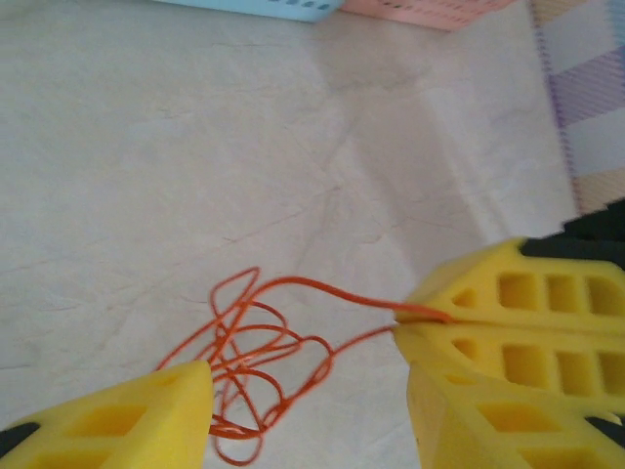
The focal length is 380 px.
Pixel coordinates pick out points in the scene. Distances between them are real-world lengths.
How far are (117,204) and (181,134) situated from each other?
0.182 ft

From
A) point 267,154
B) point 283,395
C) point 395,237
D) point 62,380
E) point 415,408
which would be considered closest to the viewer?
point 415,408

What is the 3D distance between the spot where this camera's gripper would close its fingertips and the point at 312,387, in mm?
160

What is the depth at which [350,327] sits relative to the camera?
275 millimetres

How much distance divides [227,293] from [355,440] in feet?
0.458

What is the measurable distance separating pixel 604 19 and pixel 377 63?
0.488 metres

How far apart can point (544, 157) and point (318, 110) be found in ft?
1.324

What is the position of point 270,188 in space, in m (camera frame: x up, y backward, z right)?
(0.031, -0.252, -0.024)

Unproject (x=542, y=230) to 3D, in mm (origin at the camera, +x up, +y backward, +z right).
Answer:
(7, -493, 306)

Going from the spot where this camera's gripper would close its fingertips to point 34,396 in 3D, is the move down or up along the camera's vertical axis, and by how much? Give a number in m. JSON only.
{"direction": "down", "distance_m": 0.034}

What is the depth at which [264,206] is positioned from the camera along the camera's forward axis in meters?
0.247

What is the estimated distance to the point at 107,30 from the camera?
0.670 feet

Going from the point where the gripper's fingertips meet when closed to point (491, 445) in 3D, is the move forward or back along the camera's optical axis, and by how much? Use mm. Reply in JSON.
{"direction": "back", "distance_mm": 35}

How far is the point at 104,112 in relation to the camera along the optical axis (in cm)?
19.8

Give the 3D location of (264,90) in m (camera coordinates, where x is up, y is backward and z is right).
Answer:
(0.099, -0.260, -0.029)

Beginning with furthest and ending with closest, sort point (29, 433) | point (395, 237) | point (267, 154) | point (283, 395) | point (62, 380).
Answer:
1. point (395, 237)
2. point (267, 154)
3. point (283, 395)
4. point (62, 380)
5. point (29, 433)

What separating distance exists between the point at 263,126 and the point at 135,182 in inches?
3.66

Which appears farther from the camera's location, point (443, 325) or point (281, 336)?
point (281, 336)

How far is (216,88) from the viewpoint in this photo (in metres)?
0.239

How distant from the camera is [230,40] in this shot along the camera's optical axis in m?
0.250

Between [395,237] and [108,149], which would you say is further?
[395,237]

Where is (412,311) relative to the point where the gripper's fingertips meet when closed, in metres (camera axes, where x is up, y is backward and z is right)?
(0.015, -0.010, 0.028)

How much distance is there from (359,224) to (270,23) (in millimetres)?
159

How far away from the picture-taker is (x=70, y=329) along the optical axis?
0.575 feet

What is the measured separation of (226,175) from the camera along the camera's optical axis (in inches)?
9.22

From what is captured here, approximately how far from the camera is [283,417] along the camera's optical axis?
23.2 centimetres

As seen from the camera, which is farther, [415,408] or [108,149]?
[108,149]
